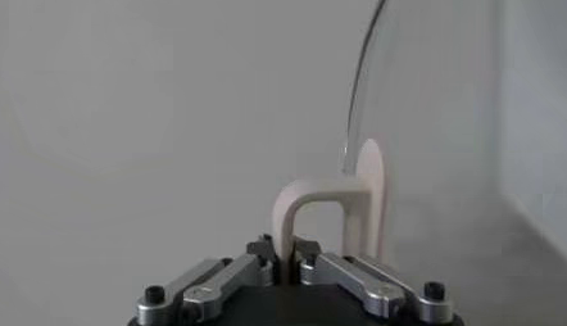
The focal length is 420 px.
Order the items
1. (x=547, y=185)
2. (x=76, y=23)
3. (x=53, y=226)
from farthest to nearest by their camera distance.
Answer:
(x=53, y=226)
(x=76, y=23)
(x=547, y=185)

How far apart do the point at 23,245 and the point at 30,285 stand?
0.071 meters

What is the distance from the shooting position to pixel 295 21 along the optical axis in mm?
549

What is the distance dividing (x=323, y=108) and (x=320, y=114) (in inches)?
0.41

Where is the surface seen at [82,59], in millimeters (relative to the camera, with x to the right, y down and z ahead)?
(-274, -141, 553)

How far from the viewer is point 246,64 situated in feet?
1.854

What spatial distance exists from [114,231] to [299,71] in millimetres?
370

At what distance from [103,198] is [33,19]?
26.6 centimetres

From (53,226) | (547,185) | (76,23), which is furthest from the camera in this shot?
(53,226)

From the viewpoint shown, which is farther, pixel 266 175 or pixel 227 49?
pixel 266 175

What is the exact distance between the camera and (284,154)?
61.0 centimetres

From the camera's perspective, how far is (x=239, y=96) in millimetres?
579

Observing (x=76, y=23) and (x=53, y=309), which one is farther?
(x=53, y=309)

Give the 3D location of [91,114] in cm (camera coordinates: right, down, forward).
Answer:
(-27.2, -6.8, 57.8)

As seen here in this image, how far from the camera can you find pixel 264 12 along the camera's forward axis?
0.544 meters

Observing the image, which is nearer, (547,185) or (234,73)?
(547,185)

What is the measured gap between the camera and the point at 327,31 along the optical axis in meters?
0.555

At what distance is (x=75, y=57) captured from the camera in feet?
1.809

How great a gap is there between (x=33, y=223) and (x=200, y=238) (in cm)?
25.9

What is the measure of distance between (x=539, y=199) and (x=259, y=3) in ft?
1.370

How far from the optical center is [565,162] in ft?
1.498

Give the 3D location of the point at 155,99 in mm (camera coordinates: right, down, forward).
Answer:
(-178, -89, 575)

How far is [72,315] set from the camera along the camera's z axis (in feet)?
2.236
